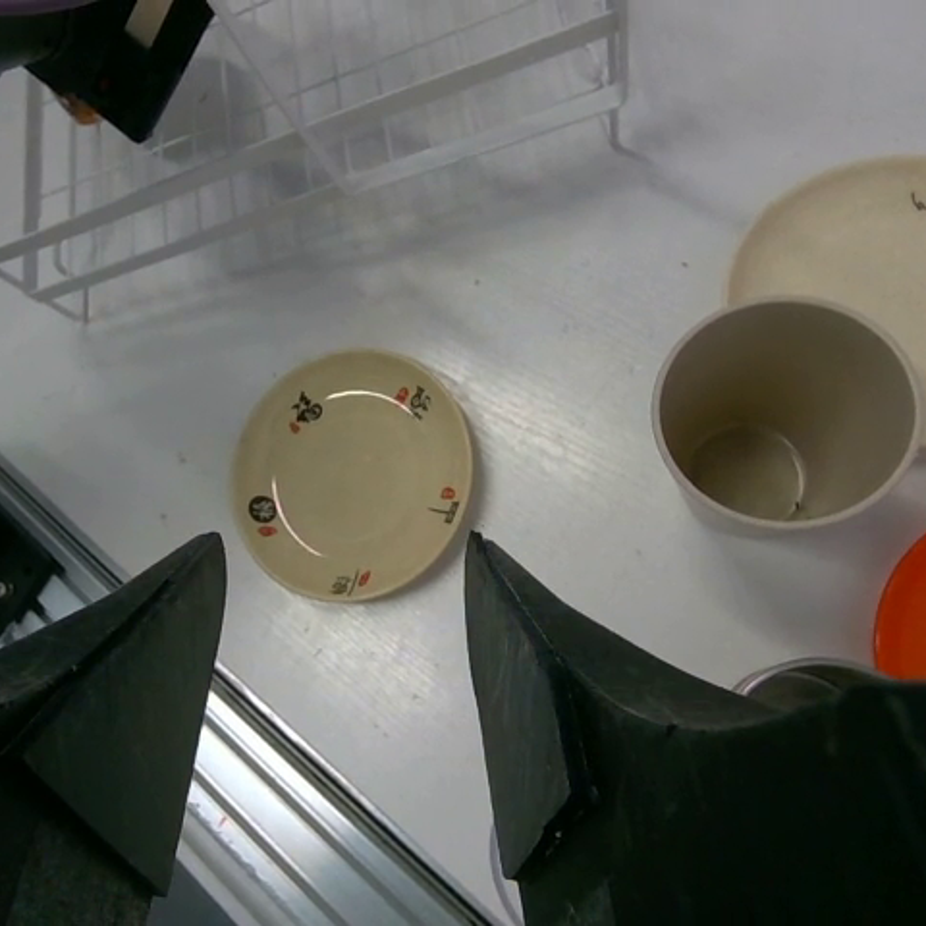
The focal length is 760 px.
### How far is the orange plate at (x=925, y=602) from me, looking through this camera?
About 13.4 in

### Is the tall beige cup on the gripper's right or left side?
Right

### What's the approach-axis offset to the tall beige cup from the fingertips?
About 6.4 in

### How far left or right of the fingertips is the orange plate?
Right 10.1 in

